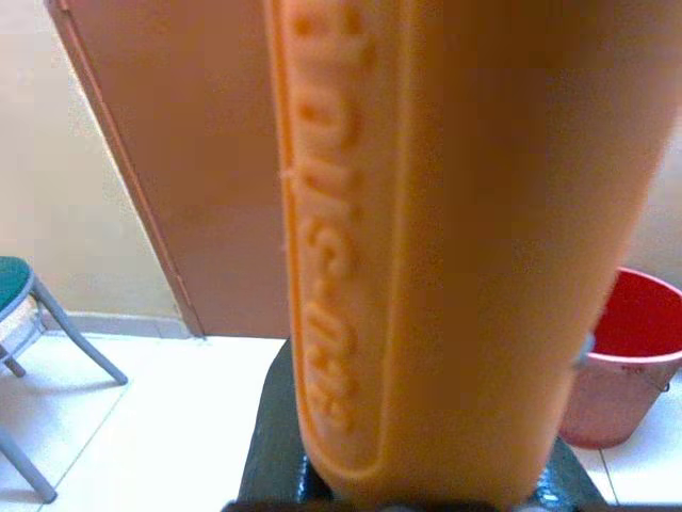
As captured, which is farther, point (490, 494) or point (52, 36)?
point (52, 36)

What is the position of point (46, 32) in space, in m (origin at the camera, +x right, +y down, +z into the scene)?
(-0.590, -0.439, 0.846)

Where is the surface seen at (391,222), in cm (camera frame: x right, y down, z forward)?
(0.6, -0.4, 5.4)

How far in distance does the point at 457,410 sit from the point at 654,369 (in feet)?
2.773

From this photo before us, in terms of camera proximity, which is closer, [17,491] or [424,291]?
[424,291]

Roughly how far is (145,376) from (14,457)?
34.4cm

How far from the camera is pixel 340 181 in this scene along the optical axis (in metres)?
0.056

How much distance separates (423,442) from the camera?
65mm

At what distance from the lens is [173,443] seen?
39.55 inches

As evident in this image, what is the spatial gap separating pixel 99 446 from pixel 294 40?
122.3 centimetres

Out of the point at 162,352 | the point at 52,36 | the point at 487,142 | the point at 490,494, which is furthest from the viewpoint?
the point at 162,352

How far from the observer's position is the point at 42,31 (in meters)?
0.846

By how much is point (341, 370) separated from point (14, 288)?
3.548 feet

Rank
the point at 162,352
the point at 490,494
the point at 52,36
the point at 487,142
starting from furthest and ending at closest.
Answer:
the point at 162,352 > the point at 52,36 > the point at 490,494 > the point at 487,142

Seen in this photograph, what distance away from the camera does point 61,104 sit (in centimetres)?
92.5

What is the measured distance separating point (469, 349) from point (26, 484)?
1.259 m

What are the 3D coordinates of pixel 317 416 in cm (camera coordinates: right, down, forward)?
(-0.5, 2.8, 7.4)

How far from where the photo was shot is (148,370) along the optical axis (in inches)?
47.06

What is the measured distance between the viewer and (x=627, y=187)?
0.049 m

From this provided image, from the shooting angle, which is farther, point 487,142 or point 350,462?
point 350,462

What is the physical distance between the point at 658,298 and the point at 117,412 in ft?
4.120

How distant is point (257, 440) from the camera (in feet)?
0.267

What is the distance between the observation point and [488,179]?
4.7 cm
